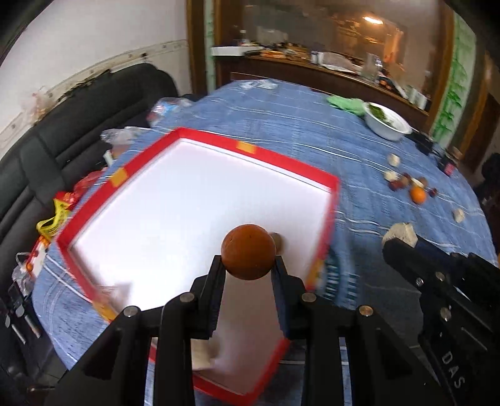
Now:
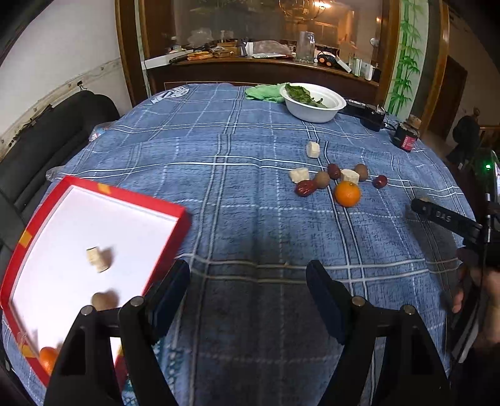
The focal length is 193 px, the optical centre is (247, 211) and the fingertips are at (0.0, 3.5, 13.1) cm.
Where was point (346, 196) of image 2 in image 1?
[418, 196]
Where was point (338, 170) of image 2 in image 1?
[411, 178]
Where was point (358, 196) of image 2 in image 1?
[424, 198]
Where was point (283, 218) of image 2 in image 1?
[385, 201]
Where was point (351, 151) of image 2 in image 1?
[414, 167]
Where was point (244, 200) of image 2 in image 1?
[361, 184]
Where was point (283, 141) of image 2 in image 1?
[372, 148]
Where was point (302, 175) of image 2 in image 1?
[394, 176]
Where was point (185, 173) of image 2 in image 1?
[313, 154]
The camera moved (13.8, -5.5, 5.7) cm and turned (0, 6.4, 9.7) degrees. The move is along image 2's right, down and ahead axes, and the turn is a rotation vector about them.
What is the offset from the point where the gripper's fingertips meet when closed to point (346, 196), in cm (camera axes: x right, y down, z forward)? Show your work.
In image 1: (418, 196)
Lens distortion: too large to triangulate
Estimated depth ≈ 20.2 cm
Right of the camera ≈ 11.4 cm
Down from the camera ≈ -1.8 cm
From the fingertips = (right, down, depth) - fingertips = (11.4, -1.8, 20.2) - (0.0, 3.5, 13.1) = (11.4, -5.3, 7.1) cm
If I closed now, would that point be between the fingertips? no
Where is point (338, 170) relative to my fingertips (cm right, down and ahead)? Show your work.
In image 1: (411, 178)
Lens distortion: too large to triangulate
Estimated depth ≈ 24.0 cm
Right of the camera ≈ 12.5 cm
Down from the camera ≈ -5.6 cm
From the fingertips = (right, down, depth) - fingertips = (12.5, -5.6, 24.0) - (0.0, 3.5, 13.1) = (12.5, -9.1, 10.9) cm
If I closed now, would that point be between the fingertips? no
